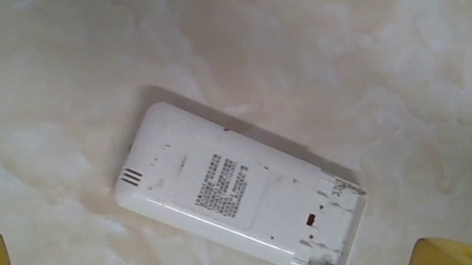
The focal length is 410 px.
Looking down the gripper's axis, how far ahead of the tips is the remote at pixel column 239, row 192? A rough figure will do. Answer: 0.09 meters
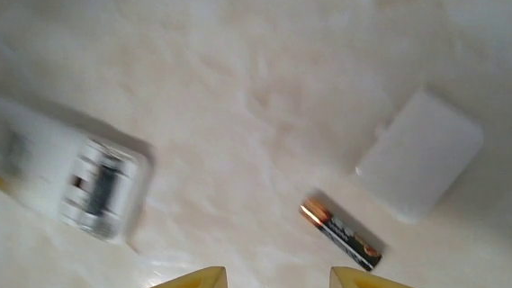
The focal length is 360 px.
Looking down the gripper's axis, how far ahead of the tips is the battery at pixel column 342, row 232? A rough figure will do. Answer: 0.06 meters
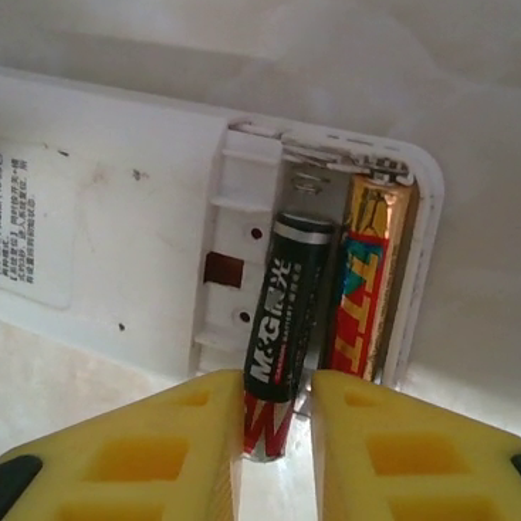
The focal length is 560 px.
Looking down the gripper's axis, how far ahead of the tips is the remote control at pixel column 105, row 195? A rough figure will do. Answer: 0.02 meters
